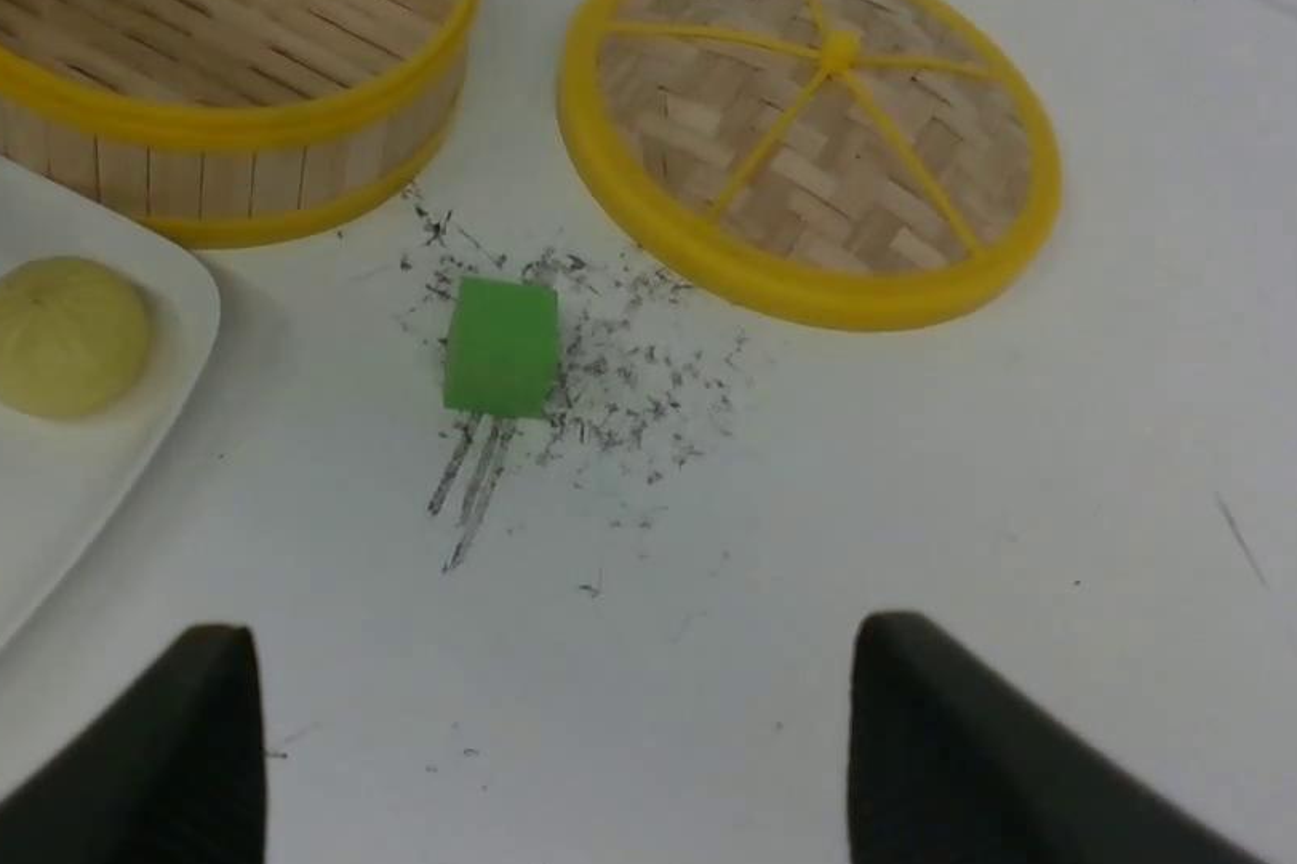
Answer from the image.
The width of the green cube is four centimetres.
